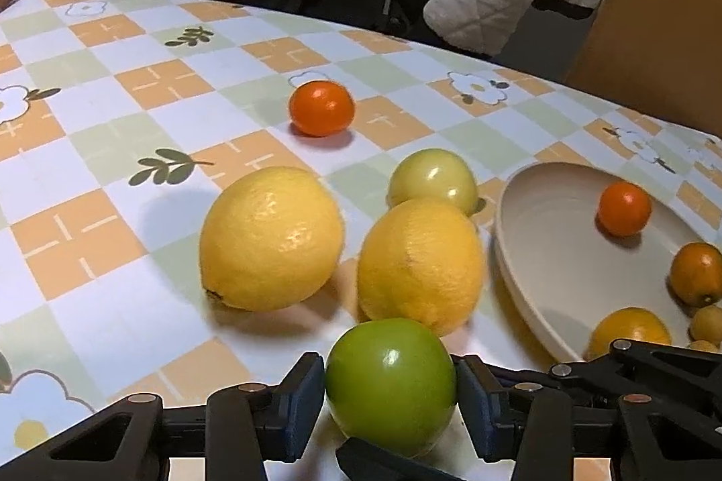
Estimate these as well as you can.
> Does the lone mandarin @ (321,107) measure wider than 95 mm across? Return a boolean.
False
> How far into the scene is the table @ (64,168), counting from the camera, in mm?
Roughly 229 mm
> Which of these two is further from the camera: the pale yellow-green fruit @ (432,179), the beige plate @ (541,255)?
The beige plate
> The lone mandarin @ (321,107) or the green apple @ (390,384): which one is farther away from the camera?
The lone mandarin
